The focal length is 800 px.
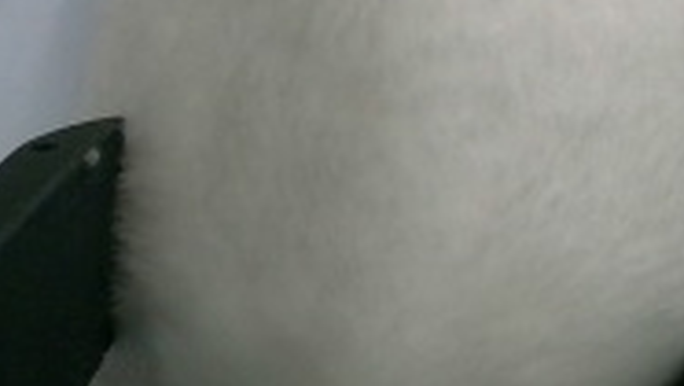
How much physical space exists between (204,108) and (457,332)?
3.7cm

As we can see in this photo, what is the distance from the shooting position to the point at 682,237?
0.268 feet

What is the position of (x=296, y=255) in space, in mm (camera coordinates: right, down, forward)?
(-5, 6, 85)

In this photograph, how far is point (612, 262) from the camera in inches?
3.21

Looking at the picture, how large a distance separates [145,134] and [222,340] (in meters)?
0.03

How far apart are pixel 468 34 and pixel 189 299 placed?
0.04 meters

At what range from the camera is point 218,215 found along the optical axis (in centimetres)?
8.9

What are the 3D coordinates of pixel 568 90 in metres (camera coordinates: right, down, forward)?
(0.023, -0.010, 0.079)

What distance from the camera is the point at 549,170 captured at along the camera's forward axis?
0.263 ft

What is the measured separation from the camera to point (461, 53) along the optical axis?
0.259ft

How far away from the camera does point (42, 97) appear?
0.21 m

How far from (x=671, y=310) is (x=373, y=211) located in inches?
1.28

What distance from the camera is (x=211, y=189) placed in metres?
0.09

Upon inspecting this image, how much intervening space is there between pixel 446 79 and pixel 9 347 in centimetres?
4.7

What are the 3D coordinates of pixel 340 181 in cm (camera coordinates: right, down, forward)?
(0.0, -0.1, 8.3)

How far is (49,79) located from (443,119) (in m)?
0.16

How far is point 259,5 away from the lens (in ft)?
0.28

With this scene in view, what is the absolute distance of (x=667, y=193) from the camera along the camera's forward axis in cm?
8.1
